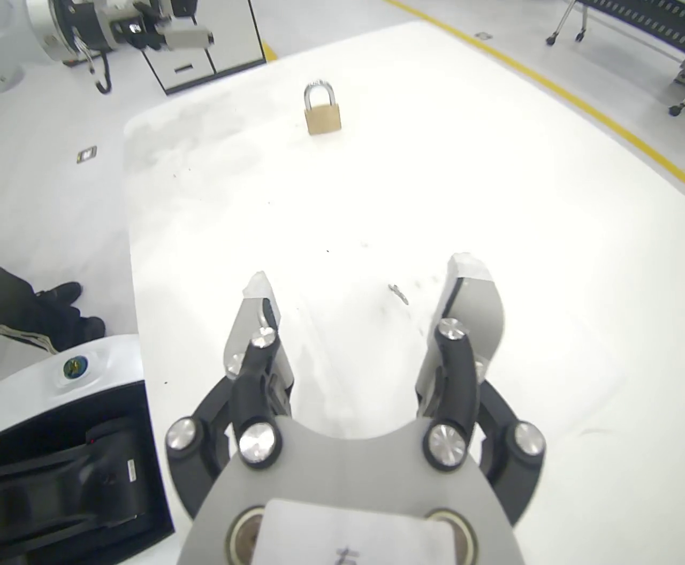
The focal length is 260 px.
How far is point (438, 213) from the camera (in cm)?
26.7
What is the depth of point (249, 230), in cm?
27.7
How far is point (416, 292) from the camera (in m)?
0.23
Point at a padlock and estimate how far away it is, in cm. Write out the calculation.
Pixel: (322, 118)
Edges: (305, 109), (336, 104)
Apparent span = √((336 - 305)² + (109 - 104)²) = 31 px
Physical span ≈ 4.1 cm
Distance from the camera = focal length × physical span / apparent span = 260 × 4.1 / 31 = 34.4 cm
